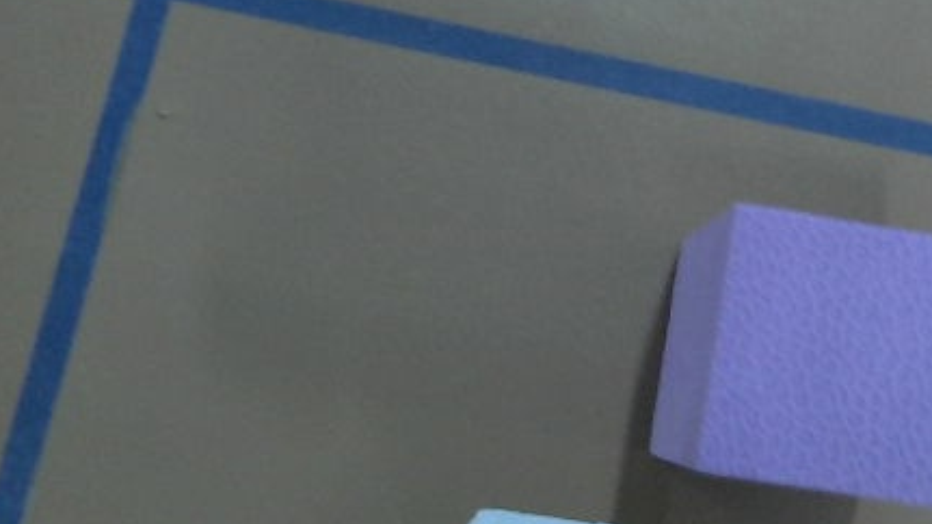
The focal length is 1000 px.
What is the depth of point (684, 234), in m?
0.28
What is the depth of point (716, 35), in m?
0.29
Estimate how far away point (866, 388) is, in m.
0.22
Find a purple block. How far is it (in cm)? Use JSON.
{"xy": [827, 338], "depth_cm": 22.3}
